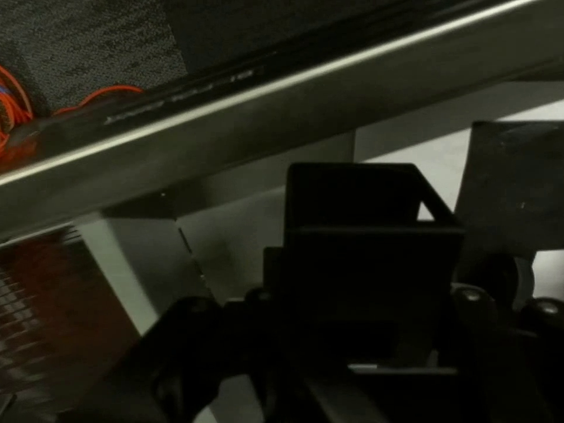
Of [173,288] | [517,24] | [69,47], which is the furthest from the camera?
[69,47]

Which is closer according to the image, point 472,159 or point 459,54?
point 459,54

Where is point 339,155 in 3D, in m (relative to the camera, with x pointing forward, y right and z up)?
(0.181, 0.024, 0.023)

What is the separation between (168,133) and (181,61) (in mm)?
795

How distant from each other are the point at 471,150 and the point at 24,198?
0.530 ft

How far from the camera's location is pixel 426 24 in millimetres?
93

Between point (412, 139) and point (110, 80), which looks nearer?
point (412, 139)

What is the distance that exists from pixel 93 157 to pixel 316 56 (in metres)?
0.059

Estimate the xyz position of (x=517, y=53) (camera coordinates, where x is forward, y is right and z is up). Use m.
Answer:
(0.096, 0.051, 0.034)

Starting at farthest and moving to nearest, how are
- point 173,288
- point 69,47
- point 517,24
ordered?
point 69,47 > point 173,288 > point 517,24

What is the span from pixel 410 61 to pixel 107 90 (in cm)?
87.4

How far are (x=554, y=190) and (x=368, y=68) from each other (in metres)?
0.137

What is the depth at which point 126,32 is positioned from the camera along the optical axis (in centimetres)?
80.4

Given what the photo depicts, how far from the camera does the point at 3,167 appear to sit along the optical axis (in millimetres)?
109

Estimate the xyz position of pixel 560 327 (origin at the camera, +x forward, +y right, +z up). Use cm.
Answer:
(11.3, 7.0, -3.0)

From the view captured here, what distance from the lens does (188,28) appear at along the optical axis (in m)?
0.802

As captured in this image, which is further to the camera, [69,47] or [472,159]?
[69,47]

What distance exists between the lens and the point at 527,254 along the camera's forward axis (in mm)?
204

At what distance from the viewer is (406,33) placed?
0.307 feet

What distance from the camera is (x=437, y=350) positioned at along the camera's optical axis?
13.5 centimetres

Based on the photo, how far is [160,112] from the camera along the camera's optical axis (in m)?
0.104

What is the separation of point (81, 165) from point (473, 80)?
0.308 ft

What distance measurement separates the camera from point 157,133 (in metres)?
0.102
